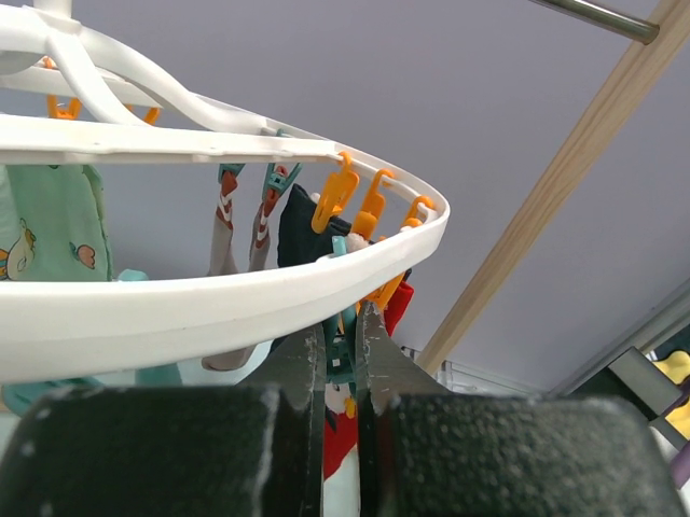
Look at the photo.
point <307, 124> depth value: 50.4 centimeters.
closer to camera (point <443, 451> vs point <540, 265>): Point <443, 451>.
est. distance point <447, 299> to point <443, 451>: 65.2 centimeters.
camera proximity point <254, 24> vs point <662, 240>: Point <254, 24>.
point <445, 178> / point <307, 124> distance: 18.2 centimeters.
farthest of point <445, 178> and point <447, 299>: Point <447, 299>.
